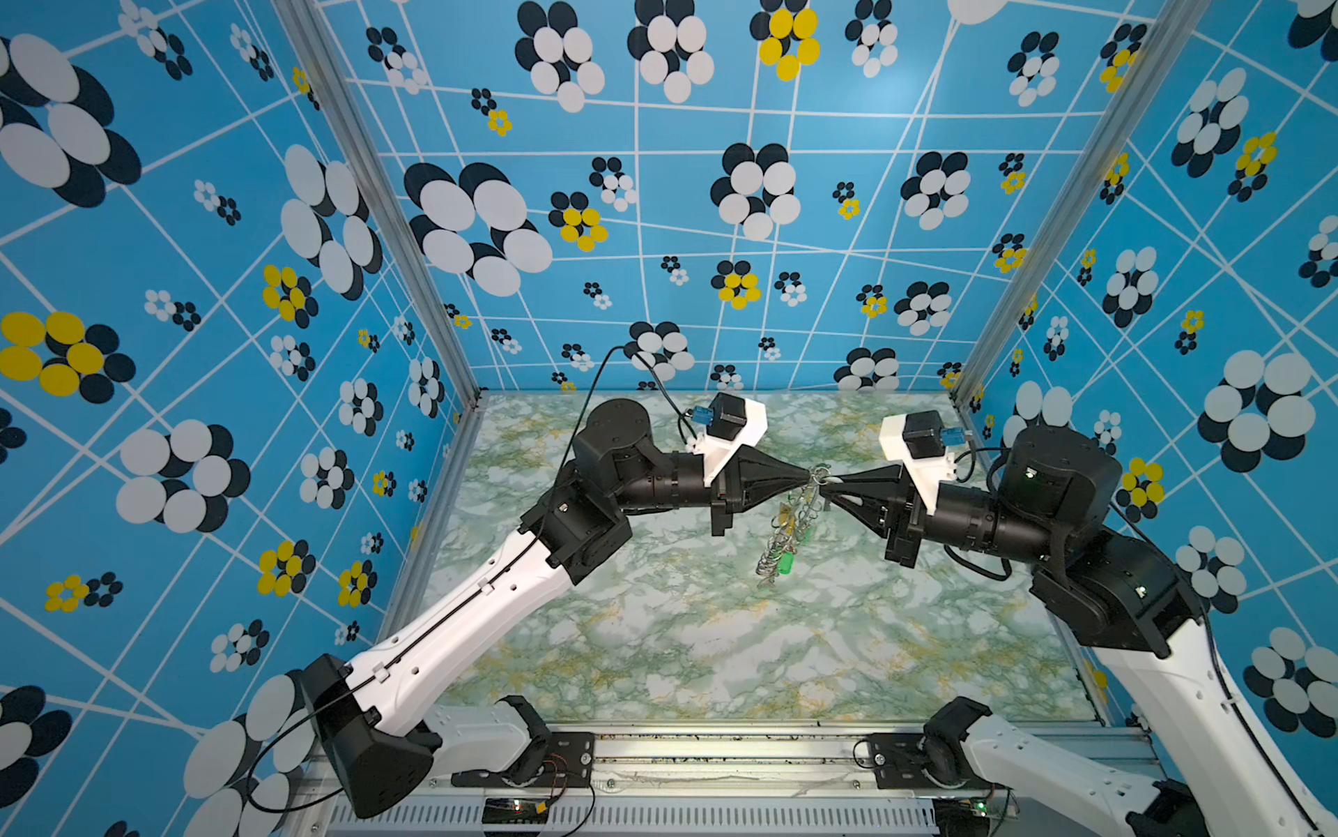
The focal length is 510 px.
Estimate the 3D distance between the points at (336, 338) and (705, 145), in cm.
66.7
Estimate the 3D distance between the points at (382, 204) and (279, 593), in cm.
64.3
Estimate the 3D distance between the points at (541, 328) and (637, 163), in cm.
41.8
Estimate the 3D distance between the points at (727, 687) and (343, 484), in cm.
69.5
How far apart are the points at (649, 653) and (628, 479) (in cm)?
49.1
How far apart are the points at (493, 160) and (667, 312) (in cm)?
41.8
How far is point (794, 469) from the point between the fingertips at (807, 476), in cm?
1.9
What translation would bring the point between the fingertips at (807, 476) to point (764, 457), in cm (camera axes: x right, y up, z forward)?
-4.5, 2.0, -1.2
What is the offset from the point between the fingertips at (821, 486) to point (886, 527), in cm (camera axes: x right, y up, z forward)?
5.3, -3.7, -3.4
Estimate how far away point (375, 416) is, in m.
0.897
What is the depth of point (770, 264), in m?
1.016
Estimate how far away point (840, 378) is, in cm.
123.8
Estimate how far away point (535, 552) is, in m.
0.459
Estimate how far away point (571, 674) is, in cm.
83.4
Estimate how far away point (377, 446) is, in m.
0.916
